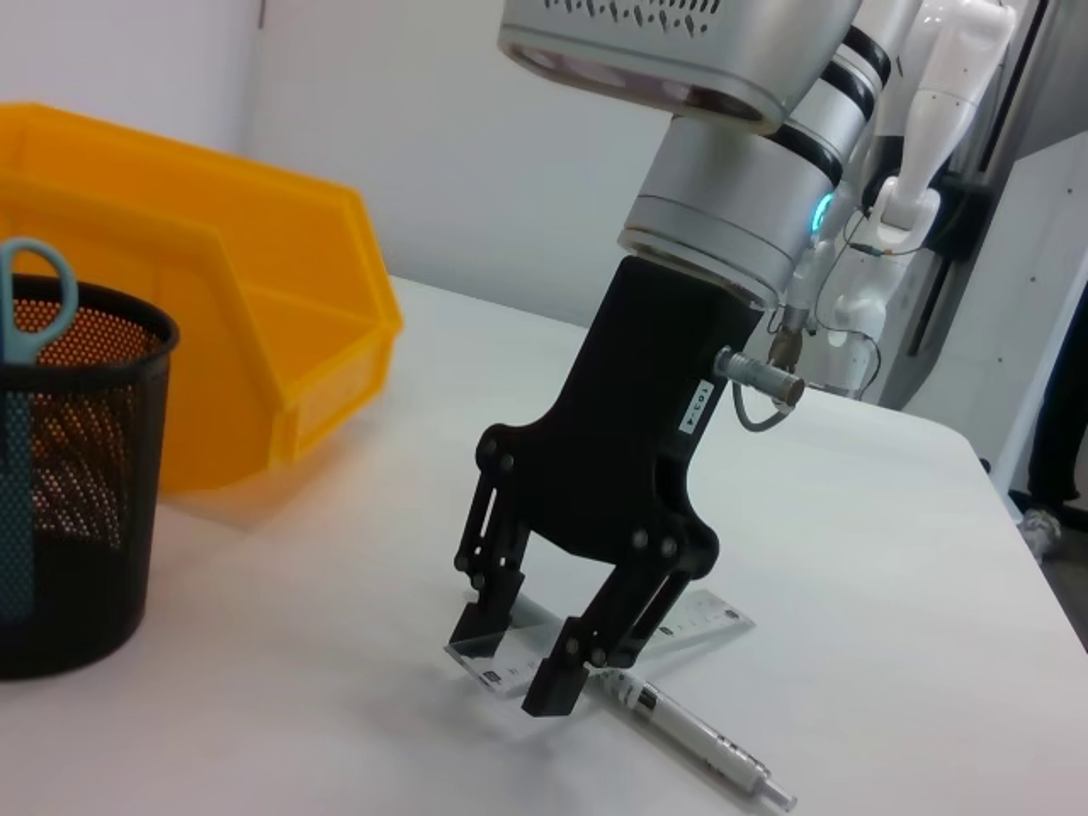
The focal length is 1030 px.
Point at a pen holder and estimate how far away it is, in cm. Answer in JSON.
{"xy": [80, 412], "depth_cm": 29.4}
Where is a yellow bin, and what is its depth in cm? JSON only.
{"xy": [259, 255], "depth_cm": 53.2}
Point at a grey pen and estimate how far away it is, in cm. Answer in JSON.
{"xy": [636, 696], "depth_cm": 36.8}
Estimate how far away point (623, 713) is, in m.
0.369
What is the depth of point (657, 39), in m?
0.261
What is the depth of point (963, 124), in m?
1.768
